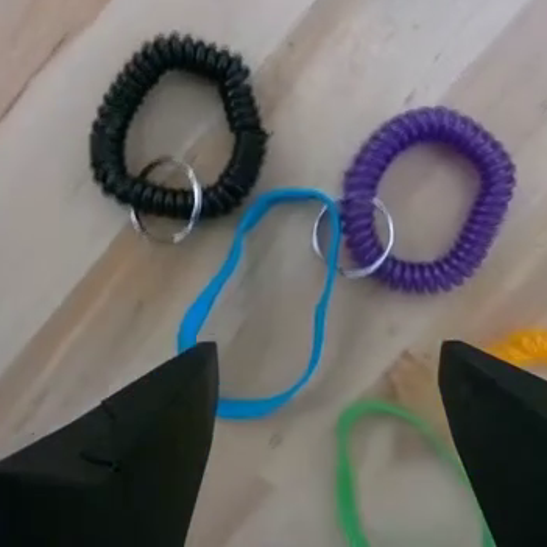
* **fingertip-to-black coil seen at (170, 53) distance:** 0.091 meters
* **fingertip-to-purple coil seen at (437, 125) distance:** 0.076 meters
